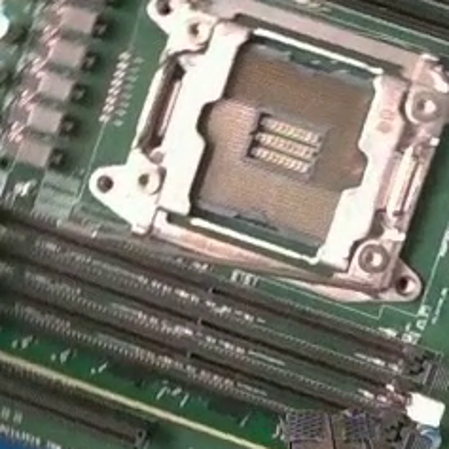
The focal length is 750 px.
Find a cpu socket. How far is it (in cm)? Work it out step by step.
Position in the image: (290, 133)
Edges: (145, 102), (421, 190)
Size in the image = √((421 - 145)² + (190 - 102)²) = 290 px
Real size ≈ 8.4 cm
Depth = focal length · real size / size in the image = 750 · 8.4 / 290 = 21.7 cm
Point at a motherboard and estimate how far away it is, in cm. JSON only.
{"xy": [188, 144], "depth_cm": 21.9}
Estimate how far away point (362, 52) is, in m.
0.22
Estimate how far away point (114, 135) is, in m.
0.23
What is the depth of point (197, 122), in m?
0.22
